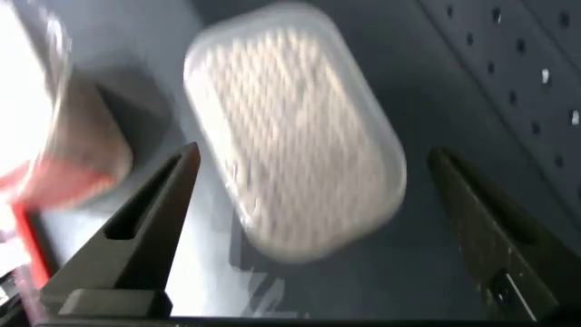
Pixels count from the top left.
range to the point at (34,21) - 122 millimeters
the point at (162,99) depth from viewpoint - 195 millimeters
estimated depth of the point at (487,190) - 93 millimeters
the point at (487,190) to the point at (34,21) dist - 184 millimeters
nearer the camera, the point at (499,175) or the point at (69,111) - the point at (69,111)
estimated 3D distance, the point at (499,175) to the point at (537,264) - 148 millimeters
true distance the point at (371,20) to the point at (69,111) - 195 millimeters
the point at (537,264) z-depth - 70 millimeters
